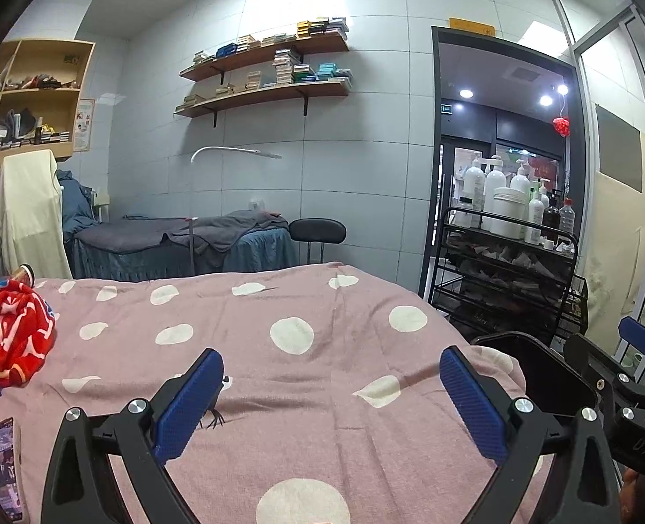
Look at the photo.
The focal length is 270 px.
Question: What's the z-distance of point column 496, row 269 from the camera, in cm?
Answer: 72.5 cm.

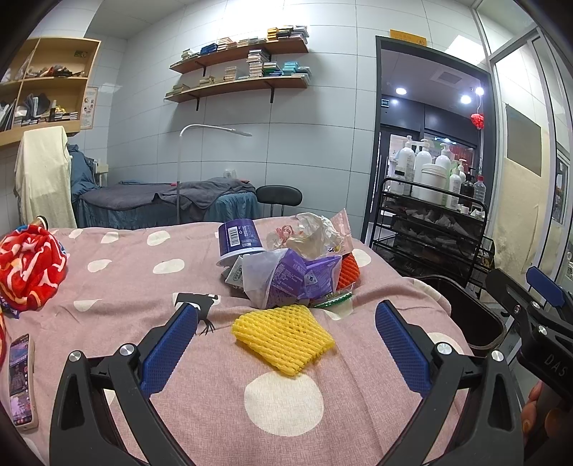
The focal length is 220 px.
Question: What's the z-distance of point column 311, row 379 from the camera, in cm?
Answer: 17.1 cm.

